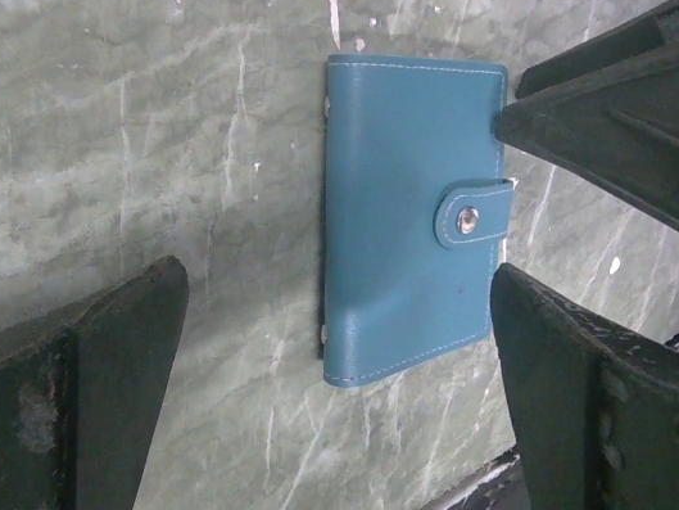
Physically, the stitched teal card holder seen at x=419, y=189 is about 10.4 cm in length.
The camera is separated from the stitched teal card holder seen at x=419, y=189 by 18.2 cm.
